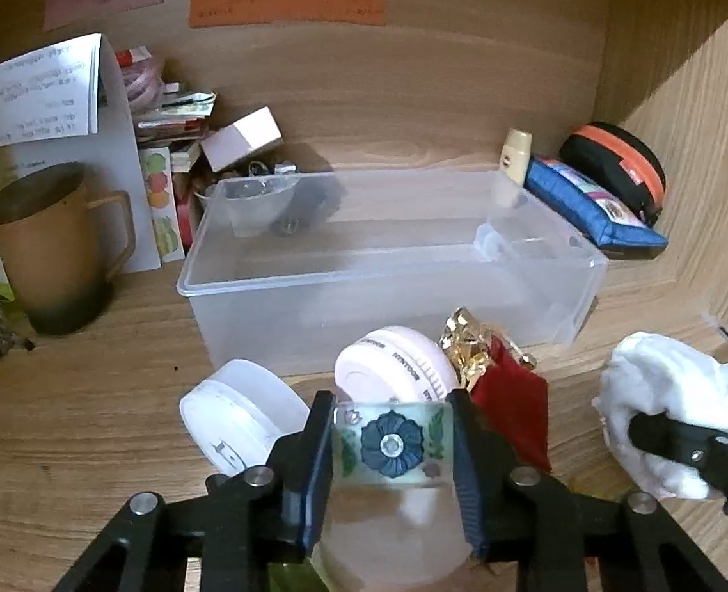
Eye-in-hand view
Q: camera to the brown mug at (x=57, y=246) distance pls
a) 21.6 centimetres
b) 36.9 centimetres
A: a) 21.6 centimetres
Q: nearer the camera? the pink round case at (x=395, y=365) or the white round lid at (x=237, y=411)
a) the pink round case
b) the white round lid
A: b) the white round lid
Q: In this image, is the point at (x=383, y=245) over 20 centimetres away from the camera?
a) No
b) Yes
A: b) Yes
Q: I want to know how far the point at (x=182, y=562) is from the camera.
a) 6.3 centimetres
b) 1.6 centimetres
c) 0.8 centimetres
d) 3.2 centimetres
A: a) 6.3 centimetres
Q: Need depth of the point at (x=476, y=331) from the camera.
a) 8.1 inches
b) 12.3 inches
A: a) 8.1 inches
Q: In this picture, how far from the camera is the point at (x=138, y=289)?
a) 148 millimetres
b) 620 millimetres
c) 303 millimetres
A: c) 303 millimetres
